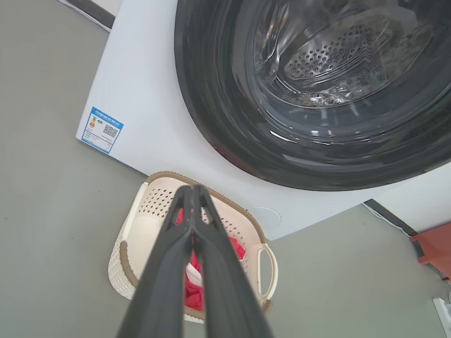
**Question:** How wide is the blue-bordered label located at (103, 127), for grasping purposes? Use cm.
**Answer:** Best guess: 7.5 cm.

